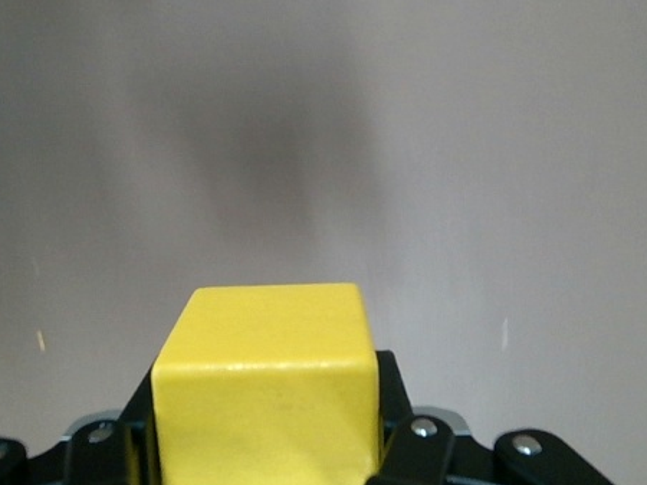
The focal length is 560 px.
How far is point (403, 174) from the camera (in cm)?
32.5
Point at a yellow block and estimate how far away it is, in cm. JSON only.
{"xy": [266, 374], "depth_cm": 12.6}
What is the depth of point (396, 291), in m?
0.33
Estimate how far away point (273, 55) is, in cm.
33.0
